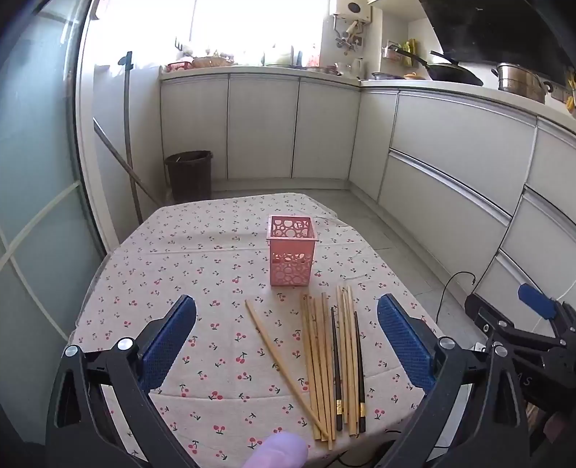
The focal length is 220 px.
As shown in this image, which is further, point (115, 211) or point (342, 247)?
point (115, 211)

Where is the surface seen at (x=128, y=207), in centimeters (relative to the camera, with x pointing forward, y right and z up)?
(72.7, -64.1, 10.9)

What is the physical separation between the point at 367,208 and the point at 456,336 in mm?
929

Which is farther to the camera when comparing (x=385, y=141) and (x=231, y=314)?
(x=385, y=141)

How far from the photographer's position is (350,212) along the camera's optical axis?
125.6 cm

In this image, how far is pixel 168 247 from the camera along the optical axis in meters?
0.446

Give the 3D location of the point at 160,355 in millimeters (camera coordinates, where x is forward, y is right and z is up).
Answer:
(67, -50, -47)

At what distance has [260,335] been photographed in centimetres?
29.5

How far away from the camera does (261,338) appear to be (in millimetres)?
291

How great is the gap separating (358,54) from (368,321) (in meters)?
2.062

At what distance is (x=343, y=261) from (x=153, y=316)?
1.218 feet

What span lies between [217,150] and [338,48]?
138.2 cm

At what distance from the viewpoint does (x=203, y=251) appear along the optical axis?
0.449 metres

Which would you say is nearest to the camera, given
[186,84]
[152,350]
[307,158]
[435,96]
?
[152,350]

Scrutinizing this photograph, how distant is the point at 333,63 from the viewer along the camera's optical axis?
1450 mm

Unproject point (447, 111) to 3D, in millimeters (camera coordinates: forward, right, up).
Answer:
(596, 607, 468)

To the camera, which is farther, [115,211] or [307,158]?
[307,158]

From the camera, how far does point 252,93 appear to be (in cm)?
106.4

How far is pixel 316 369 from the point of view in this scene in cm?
25.0

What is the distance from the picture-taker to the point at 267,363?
0.847ft

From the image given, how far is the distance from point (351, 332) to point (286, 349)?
0.326 feet

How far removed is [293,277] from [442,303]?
0.683 meters

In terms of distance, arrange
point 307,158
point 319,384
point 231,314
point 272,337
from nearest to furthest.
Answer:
point 319,384 < point 272,337 < point 231,314 < point 307,158
